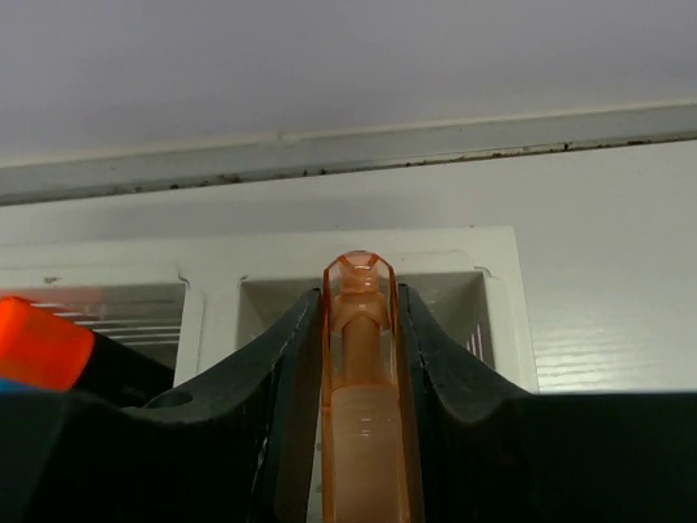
L/R of the organizer near (501, 262) w.r.t. gripper:
Right.
distance from fingertips to the orange highlighter near (360, 414):
31 millimetres.
the organizer near (501, 262) depth along approach from the gripper tips:
13 millimetres.
